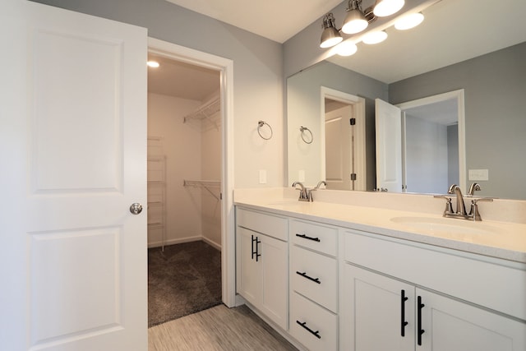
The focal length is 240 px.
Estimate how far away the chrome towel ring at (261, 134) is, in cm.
220.5
